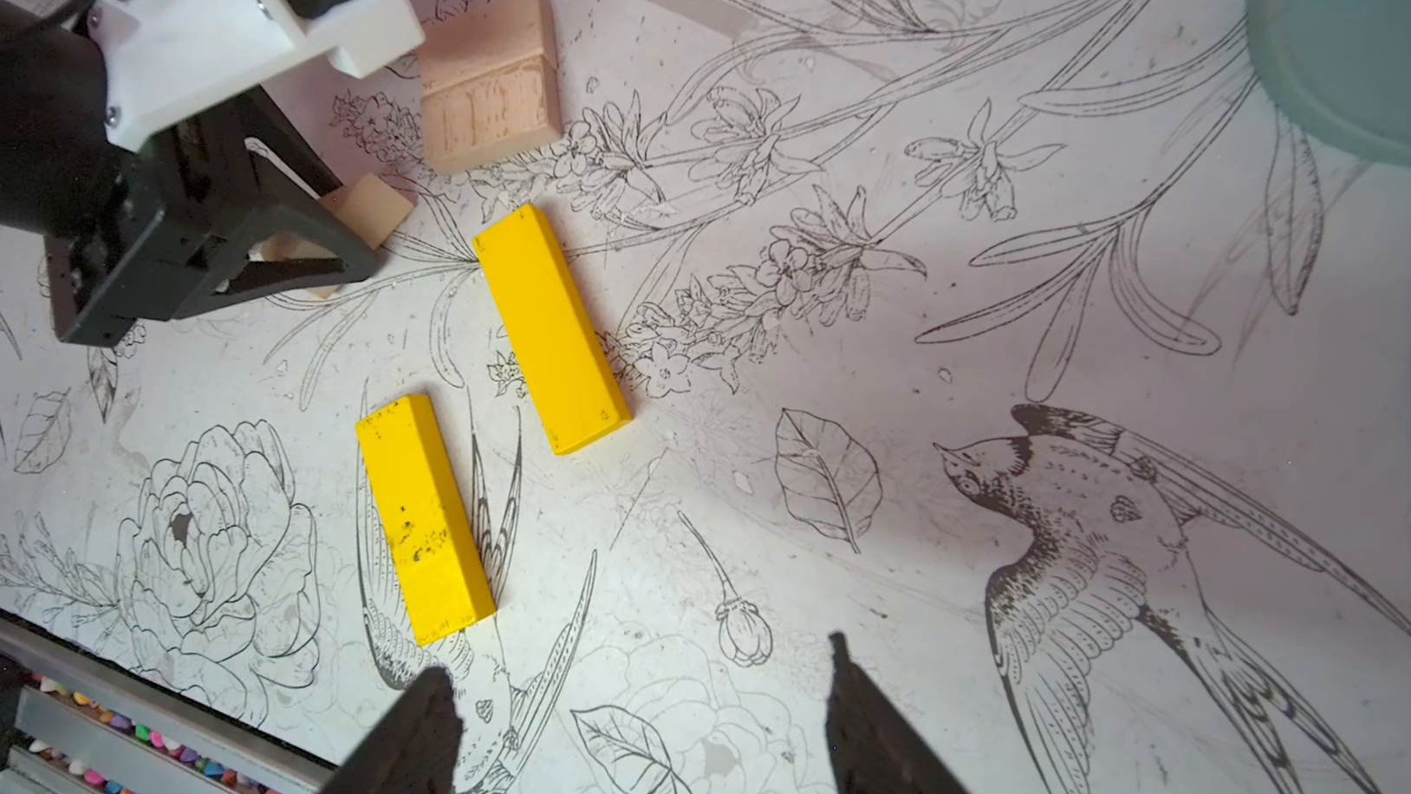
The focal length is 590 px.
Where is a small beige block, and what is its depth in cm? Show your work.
Position in the image: (487, 55)
Endpoints: (465, 14), (510, 155)
Apparent span = √((510 − 465)² + (155 − 14)²) = 148 px
Physical span ≈ 6.3 cm
Distance = focal length × physical span / apparent span = 590 × 6.3 / 148 = 25.1 cm
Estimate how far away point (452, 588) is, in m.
0.230
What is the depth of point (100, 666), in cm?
30.9
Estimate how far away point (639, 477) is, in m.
0.226
